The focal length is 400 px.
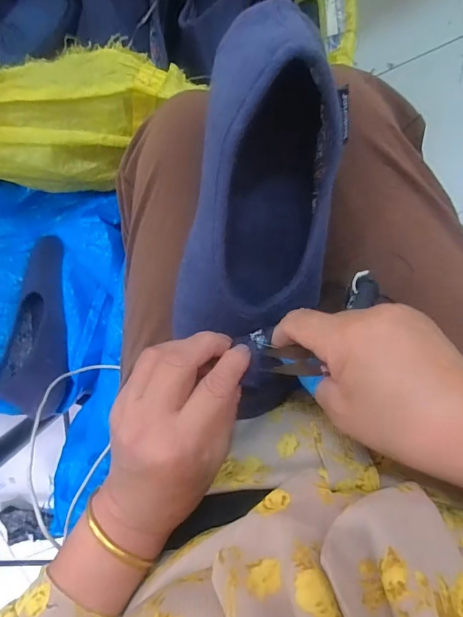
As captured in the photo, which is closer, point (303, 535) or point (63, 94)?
point (303, 535)

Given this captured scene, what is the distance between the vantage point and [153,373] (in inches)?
9.17

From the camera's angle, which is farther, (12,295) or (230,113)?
(12,295)

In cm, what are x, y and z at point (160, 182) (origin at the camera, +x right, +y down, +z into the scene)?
(-5.1, -9.2, 29.9)

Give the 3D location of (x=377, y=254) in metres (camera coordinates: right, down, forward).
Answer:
(0.105, -0.038, 0.291)

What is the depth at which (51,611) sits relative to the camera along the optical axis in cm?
23.7

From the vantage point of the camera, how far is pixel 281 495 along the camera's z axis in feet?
0.61

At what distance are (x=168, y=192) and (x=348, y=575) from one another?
252mm

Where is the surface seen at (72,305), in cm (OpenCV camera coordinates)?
(-21.5, -0.3, 54.9)

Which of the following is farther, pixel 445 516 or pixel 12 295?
pixel 12 295

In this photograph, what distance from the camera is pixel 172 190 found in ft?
0.96

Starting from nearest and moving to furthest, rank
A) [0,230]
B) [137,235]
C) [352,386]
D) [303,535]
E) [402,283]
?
[303,535]
[352,386]
[402,283]
[137,235]
[0,230]

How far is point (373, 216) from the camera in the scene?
0.947 feet

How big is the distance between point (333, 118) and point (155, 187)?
0.14 meters

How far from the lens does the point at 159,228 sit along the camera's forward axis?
11.85 inches

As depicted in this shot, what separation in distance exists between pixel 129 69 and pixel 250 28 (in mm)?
255

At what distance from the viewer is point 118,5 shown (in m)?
0.51

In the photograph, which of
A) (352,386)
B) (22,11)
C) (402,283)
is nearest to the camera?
(352,386)

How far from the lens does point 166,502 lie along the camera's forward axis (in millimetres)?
231

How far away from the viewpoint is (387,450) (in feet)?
0.66

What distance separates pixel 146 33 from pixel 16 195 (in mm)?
293

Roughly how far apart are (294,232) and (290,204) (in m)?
0.02

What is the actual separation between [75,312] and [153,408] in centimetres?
36.9
